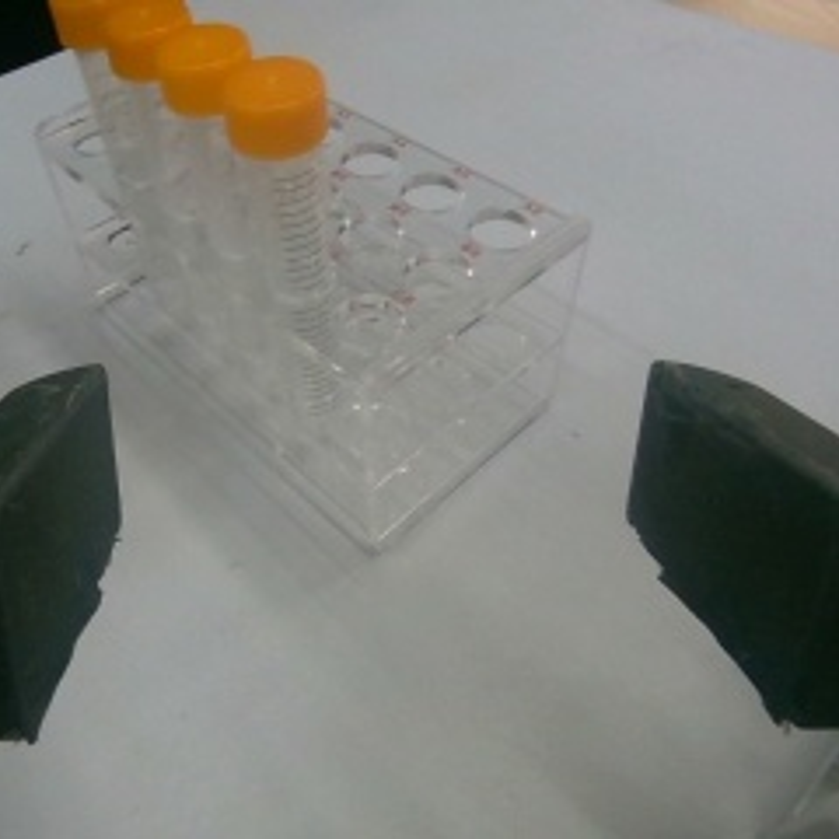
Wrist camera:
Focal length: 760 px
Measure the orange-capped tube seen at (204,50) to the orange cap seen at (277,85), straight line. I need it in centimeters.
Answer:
Straight-line distance, the orange-capped tube seen at (204,50) to the orange cap seen at (277,85): 2.3cm.
